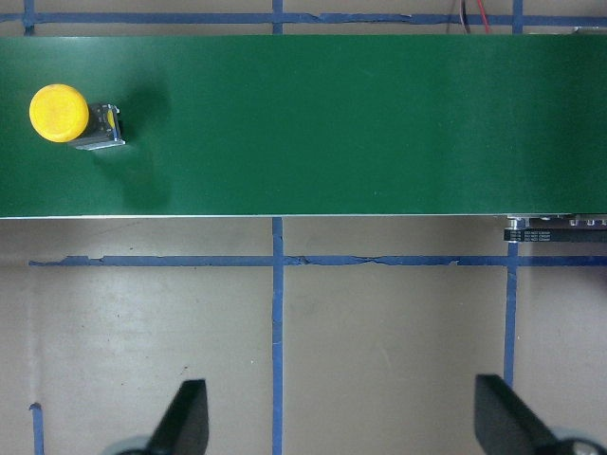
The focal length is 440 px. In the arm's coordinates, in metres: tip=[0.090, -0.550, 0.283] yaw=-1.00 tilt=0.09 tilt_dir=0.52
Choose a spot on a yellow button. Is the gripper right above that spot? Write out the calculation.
Yellow button: at (58, 108)
Spot straight below the gripper: (317, 285)
Offset right in the image ≈ -0.187 m
Offset up in the image ≈ 0.147 m
Image right, in the arm's axes = (cos(yaw), sin(yaw)) = (cos(-1.00), sin(-1.00)) = (0.540, -0.841)
Image up, in the arm's axes = (-sin(yaw), cos(yaw)) = (0.841, 0.540)
Move = offset right · image right + offset up · image up = -0.187 · (0.540, -0.841) + 0.147 · (0.841, 0.540) = (0.023, 0.237) m
Target = tip + move = (0.090, -0.550) + (0.023, 0.237) = (0.113, -0.313) m
Distance to move = √(0.023² + 0.237²) = 0.238 m
Lined up (within 0.02 m)? 0.238 ≥ 0.02, so no
